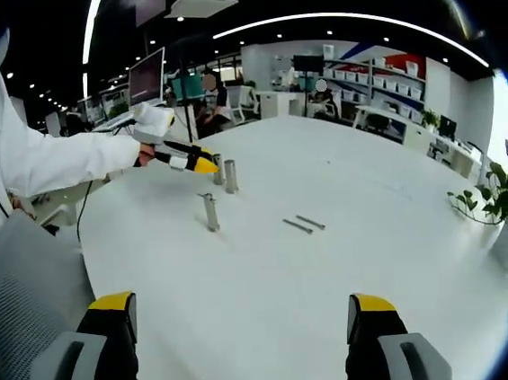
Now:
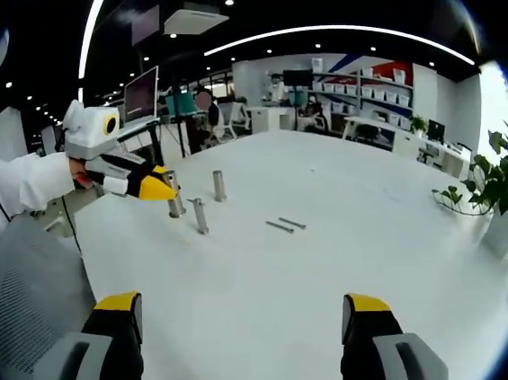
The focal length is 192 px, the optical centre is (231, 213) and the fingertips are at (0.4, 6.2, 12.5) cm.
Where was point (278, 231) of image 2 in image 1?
[295, 230]
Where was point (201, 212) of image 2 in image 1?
[212, 208]
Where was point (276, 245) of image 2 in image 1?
[290, 245]
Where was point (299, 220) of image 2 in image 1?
[318, 219]
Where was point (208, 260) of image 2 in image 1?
[218, 259]
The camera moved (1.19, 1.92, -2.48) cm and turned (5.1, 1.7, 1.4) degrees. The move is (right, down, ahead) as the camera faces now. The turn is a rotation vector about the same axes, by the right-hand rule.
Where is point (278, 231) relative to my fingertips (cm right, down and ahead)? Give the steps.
Same point in image 1: (295, 230)
Lens distortion: small
With the camera's turn undone = (295, 230) rotated by (-5.1, -1.7, -1.4) degrees = (290, 246)
Shift in y = 246 - 231 = 15 px
Pixels from centre = 246 - 213 = 33 px
Depth = (focal length * move down - pixels from centre * move ahead) / shift = (192 * 1.92 - 33 * (-2.48)) / 15 = (368.64 - (-81.84)) / 15 = 450.48 / 15 = 30.0 cm
Right of the camera = (x - centre x) * depth / focal length = (278 - 231) * 30.0 / 192 = 7.3 cm
Down from the camera = (y - centre y) * depth / focal length = (231 - 213) * 30.0 / 192 = 2.8 cm
From the fingertips = (right, down, depth) - fingertips = (7.3, 2.8, 30.0) - (0.4, 6.2, 12.5) = (6.9, -3.4, 17.5) cm
Would closing now pinch that exact spot? no
